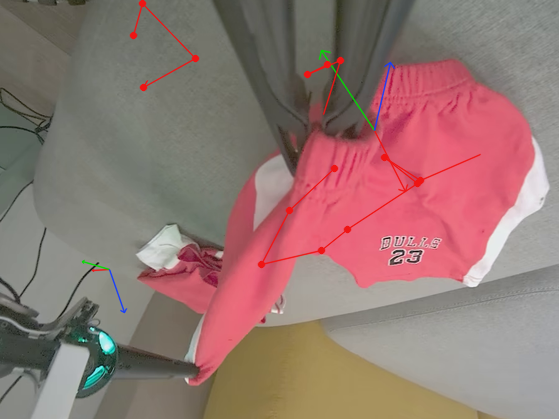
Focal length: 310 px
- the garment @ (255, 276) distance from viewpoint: 15.2 centimeters
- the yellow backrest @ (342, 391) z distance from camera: 78.5 centimeters
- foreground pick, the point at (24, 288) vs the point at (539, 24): The point at (539, 24)
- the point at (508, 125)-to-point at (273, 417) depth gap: 51.6 centimeters
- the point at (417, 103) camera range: 15.4 centimeters
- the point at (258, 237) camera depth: 13.2 centimeters
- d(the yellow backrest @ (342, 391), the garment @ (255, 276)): 78.8 centimeters
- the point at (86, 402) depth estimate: 93.9 centimeters
